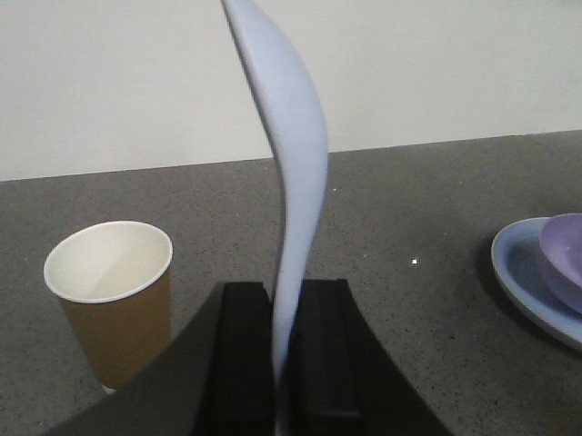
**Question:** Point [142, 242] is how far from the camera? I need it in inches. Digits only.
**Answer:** 14.4

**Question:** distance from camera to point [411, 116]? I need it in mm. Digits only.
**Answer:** 776

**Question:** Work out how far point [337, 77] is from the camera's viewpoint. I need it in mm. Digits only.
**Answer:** 705

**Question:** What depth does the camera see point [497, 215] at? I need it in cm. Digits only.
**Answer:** 62.3

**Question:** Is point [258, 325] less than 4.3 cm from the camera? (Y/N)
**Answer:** N.

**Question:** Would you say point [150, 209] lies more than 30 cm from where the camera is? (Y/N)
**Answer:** Y.

